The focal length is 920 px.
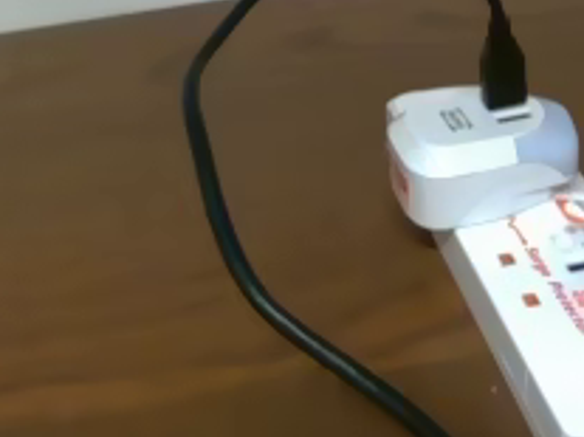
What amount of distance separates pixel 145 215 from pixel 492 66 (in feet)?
0.553

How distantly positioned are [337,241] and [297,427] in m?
0.099

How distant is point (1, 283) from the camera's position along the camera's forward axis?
1.267ft

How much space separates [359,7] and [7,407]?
0.349m

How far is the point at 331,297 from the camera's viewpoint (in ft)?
1.186

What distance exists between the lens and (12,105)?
0.513m

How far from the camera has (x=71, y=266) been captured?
0.391m

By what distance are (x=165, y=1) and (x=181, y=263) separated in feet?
0.908

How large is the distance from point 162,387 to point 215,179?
0.129 meters

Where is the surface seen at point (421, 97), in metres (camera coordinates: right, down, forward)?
(0.052, -0.049, 0.367)

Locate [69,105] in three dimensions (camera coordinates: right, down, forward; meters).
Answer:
(-0.125, -0.064, 0.507)

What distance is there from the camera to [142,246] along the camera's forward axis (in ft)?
1.303

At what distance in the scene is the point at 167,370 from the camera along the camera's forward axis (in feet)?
1.106

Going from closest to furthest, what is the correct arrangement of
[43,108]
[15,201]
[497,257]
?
1. [497,257]
2. [15,201]
3. [43,108]

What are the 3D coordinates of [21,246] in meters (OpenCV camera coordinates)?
(-0.120, 0.012, 0.405)

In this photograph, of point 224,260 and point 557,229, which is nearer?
point 557,229

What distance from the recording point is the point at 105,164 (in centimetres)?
45.3

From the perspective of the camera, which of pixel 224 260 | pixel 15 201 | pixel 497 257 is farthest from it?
pixel 15 201

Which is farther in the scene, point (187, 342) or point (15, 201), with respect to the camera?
point (15, 201)

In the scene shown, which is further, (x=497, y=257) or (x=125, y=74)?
(x=125, y=74)

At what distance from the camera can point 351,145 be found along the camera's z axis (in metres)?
0.447

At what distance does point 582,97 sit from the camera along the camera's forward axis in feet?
1.525

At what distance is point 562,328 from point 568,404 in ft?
0.098
